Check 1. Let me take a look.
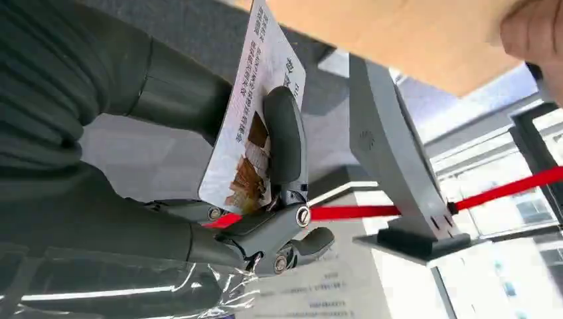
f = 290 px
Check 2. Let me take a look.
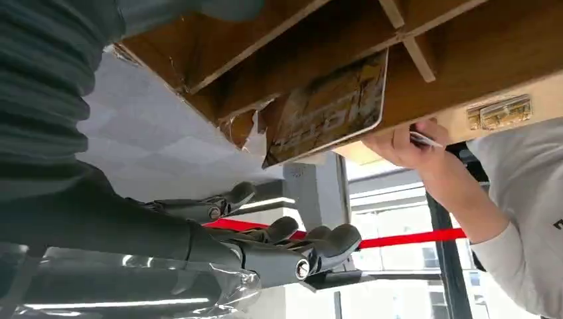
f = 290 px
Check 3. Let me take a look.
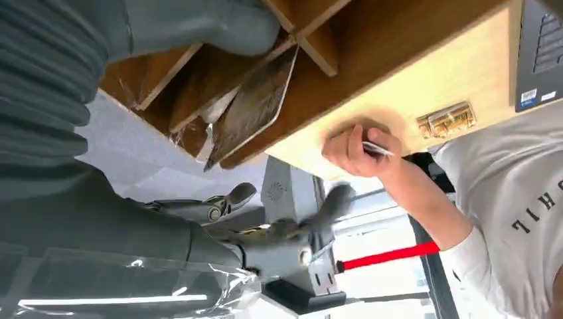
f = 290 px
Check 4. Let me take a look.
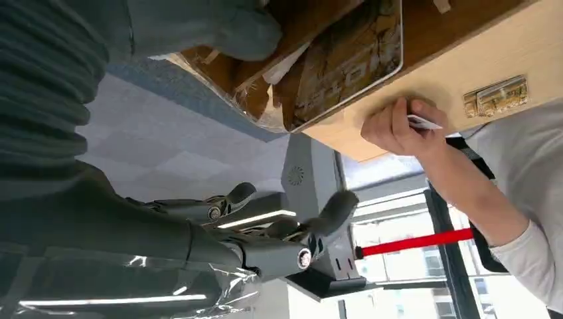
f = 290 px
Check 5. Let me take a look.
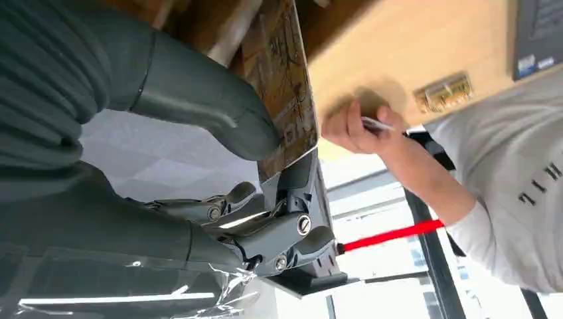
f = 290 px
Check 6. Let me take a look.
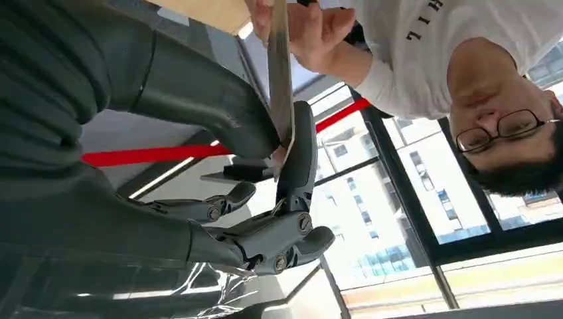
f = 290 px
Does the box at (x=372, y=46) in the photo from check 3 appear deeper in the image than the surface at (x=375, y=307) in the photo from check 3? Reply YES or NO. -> NO.
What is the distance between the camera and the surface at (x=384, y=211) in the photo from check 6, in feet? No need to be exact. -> 12
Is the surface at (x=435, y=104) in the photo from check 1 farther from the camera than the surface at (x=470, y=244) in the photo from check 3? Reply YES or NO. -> YES.
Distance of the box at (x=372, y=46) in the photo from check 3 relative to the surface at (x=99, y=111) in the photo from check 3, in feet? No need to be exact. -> 5
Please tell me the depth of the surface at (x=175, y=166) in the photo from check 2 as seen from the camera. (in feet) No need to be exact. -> 8
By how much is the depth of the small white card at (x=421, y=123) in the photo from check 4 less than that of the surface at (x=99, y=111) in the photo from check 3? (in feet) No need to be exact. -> 4
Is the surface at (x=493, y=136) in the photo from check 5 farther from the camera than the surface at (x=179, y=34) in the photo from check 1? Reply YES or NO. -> NO.
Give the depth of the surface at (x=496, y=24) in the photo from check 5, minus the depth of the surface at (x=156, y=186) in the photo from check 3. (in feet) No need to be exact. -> -7
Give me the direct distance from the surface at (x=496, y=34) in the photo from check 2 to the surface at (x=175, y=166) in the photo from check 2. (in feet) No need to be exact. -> 9
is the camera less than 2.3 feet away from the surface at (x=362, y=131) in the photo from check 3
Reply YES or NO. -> YES.
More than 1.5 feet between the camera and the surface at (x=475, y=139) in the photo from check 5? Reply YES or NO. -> YES.
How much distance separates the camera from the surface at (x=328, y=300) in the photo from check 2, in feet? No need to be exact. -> 11
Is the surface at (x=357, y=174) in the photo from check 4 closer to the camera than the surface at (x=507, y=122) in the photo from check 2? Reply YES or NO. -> NO.
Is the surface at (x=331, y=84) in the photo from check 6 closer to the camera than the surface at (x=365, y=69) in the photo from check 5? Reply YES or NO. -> NO.
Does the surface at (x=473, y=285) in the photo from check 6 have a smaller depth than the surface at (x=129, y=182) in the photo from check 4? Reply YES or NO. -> NO.
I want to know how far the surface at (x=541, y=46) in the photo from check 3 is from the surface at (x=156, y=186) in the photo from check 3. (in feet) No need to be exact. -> 8
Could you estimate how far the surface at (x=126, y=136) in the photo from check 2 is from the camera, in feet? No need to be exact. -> 7
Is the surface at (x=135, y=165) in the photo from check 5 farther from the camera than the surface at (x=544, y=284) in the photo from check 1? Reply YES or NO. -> NO.
